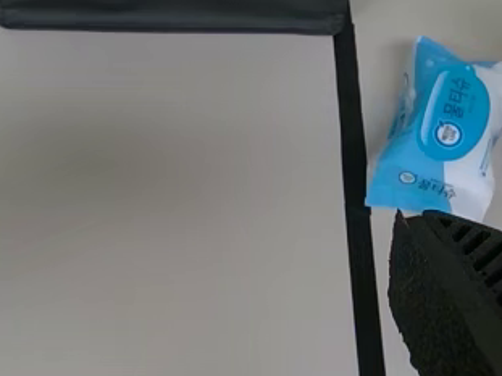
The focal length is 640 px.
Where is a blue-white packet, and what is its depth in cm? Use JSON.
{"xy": [455, 105], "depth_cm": 45.0}
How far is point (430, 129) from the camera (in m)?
0.444
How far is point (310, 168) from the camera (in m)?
0.491
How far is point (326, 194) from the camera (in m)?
0.482
